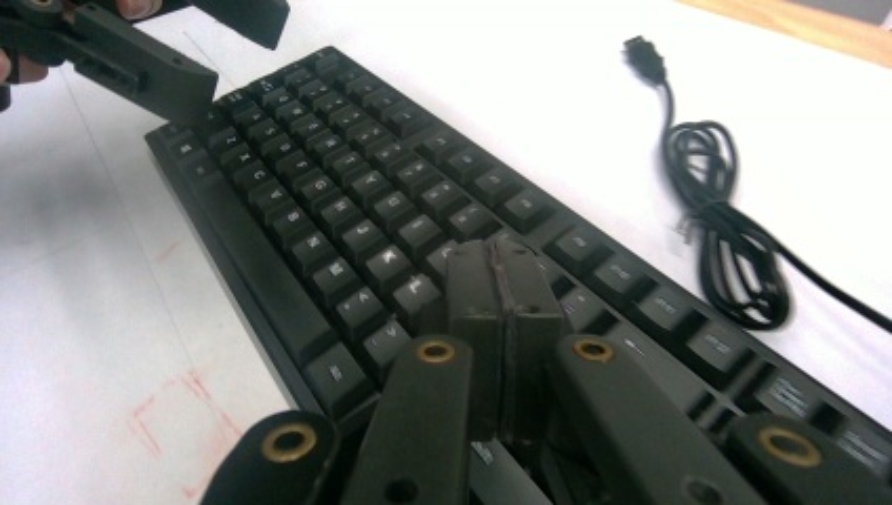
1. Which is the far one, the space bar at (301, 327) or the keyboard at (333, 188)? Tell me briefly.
Farther: the keyboard
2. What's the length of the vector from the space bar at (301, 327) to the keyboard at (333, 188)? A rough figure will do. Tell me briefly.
Approximately 7 cm.
